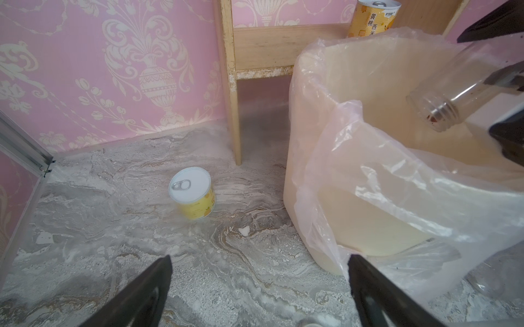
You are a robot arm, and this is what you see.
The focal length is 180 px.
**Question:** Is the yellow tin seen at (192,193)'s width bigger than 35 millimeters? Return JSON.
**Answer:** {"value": true}

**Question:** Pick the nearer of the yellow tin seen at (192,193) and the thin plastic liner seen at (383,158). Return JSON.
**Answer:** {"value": "thin plastic liner"}

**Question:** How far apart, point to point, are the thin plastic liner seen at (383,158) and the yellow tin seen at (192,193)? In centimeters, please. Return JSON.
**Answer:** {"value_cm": 29.4}

